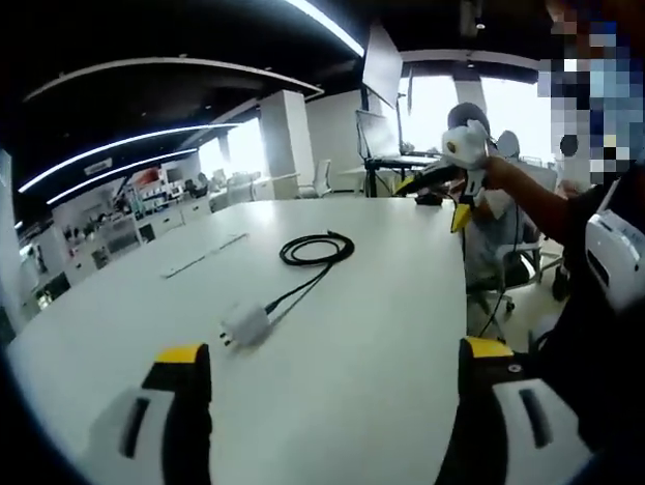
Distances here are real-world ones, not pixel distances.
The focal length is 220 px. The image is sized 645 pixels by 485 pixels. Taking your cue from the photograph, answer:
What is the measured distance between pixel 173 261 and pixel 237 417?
1.736 ft

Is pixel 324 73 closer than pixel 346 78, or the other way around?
pixel 324 73

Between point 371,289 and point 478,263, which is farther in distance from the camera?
point 478,263

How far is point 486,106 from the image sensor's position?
287.9 cm

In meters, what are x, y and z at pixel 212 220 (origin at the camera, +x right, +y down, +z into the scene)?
(-0.537, -0.110, 0.972)

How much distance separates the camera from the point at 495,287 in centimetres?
72.4

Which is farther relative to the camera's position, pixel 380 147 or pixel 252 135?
pixel 252 135

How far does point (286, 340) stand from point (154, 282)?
0.41 m

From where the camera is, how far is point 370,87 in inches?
27.70

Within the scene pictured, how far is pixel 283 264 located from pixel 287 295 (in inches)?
4.60

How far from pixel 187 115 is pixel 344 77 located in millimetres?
3594

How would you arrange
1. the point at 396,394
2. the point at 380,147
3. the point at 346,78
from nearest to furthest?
the point at 396,394, the point at 380,147, the point at 346,78

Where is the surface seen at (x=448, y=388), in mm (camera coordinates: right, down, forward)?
(109, 126, 135)

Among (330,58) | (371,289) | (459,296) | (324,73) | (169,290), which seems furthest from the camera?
(324,73)

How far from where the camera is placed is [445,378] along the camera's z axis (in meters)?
0.14

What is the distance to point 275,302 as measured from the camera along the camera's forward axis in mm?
282

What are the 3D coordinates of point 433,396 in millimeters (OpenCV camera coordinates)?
(92, 130, 133)

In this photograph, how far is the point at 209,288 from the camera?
1.198 feet

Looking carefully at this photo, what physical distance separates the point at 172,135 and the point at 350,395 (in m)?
6.60

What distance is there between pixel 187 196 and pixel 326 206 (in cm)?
312.6

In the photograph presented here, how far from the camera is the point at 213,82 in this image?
2.65 metres

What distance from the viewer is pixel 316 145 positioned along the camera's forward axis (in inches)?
189.84

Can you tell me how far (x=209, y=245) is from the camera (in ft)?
1.98
